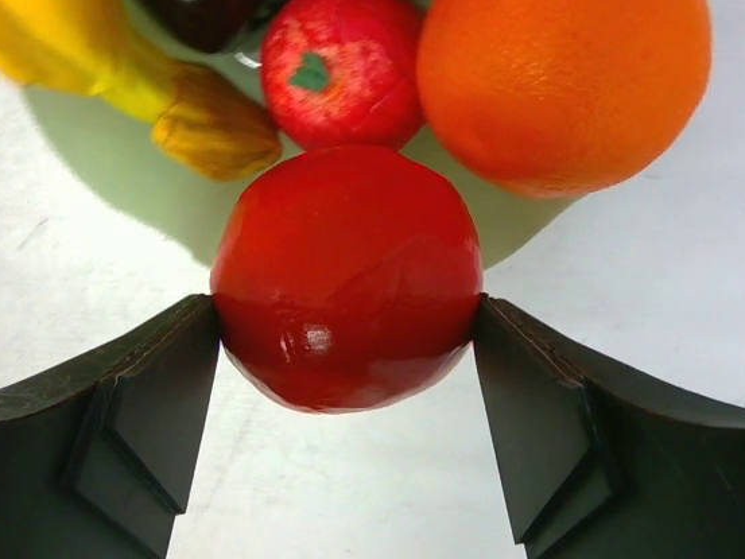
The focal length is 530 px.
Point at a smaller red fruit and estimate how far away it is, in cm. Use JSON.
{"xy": [324, 63], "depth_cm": 15.9}
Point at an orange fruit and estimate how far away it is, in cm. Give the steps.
Location: (565, 46)
Opposite edges: (418, 57), (710, 57)
Size in the image = 710 - 418 = 292 px
Actual size ≈ 7.3 cm
Depth = focal length * actual size / size in the image = 530 * 7.3 / 292 = 13.2 cm
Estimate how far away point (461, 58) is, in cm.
13.4
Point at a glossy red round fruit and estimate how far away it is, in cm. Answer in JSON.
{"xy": [346, 276], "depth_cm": 12.1}
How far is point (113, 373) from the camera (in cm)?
8.7
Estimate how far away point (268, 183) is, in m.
0.137
